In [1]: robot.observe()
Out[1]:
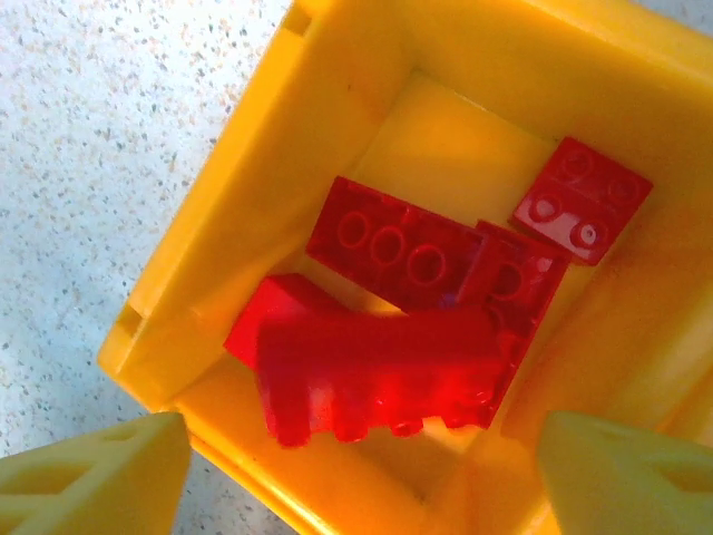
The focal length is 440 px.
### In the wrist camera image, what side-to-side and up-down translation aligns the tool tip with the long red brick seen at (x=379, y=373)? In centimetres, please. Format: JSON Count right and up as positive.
{"right_cm": 0.4, "up_cm": 0.1}

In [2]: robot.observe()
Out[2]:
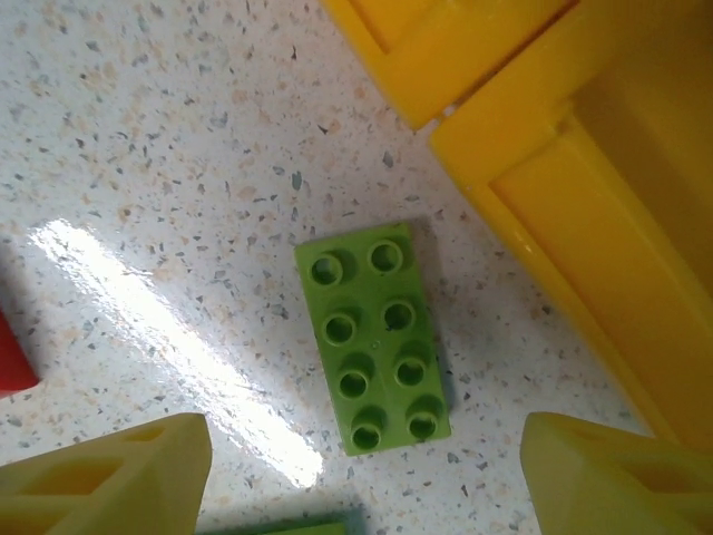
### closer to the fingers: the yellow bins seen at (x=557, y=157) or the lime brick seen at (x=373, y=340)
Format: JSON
{"value": "lime brick"}

